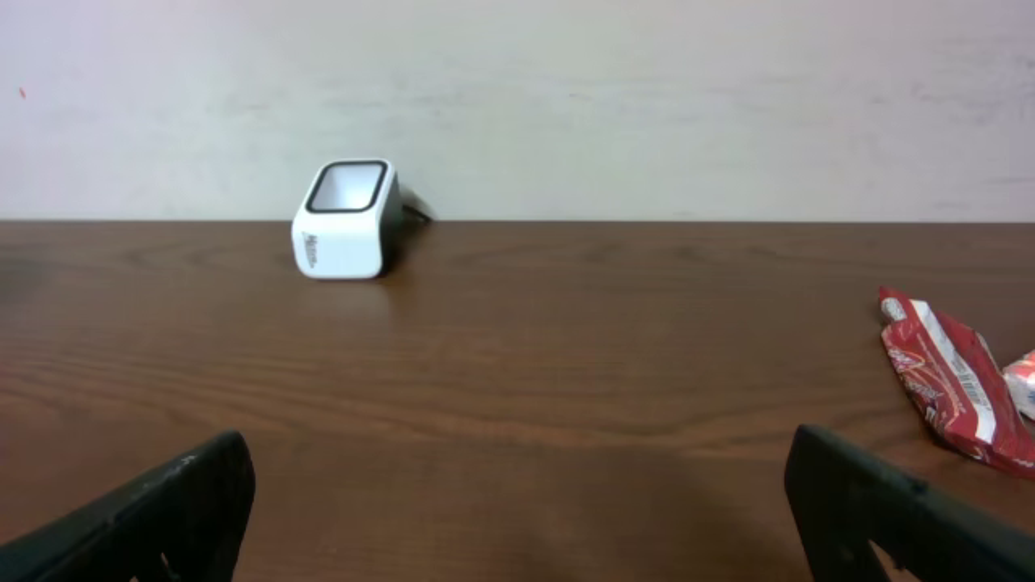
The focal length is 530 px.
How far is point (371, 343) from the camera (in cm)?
42.5
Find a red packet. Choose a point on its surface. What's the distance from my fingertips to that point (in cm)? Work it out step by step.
Where the fingertips would meet: at (511, 481), depth ≈ 9.5 cm
Red packet: at (950, 377), depth ≈ 32.9 cm
Forward = object depth - fingertip depth = 32.9 - 9.5 = 23.4 cm
Right of the fingertips ≈ 27.7 cm
Down from the fingertips ≈ 2.1 cm
Distance = √(forward² + right² + down²) = √(23.4² + 27.7² + 2.1²) = 36.3 cm
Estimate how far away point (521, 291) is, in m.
0.488
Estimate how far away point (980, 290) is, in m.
0.454
